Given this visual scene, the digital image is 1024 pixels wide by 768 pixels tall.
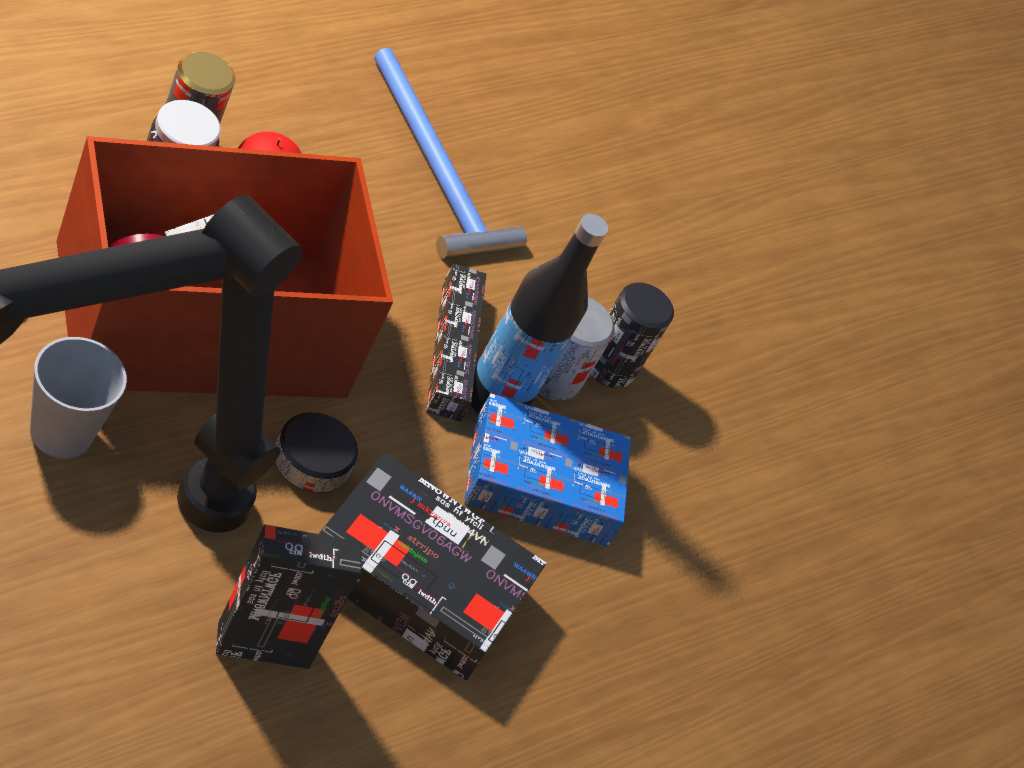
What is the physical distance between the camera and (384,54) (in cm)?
273.0

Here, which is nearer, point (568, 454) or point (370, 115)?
point (568, 454)

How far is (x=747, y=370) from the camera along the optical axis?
2.649m

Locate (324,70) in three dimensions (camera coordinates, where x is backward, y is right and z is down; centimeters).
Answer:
(-271.0, -23.1, -38.7)

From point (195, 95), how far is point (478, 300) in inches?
15.45

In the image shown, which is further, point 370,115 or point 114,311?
point 370,115

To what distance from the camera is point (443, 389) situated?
241.3 cm

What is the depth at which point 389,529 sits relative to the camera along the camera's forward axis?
224.5 centimetres

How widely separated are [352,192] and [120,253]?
60.8cm

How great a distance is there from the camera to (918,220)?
293.2cm

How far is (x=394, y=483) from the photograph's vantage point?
2.283 metres

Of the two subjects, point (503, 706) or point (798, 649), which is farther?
point (798, 649)

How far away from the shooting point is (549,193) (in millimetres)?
2717

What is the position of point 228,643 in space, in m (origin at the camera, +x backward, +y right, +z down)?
(-2.141, -0.276, 0.253)

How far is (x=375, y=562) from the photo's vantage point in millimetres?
2214

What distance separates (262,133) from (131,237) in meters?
0.257

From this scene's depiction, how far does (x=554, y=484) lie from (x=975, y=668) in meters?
0.537
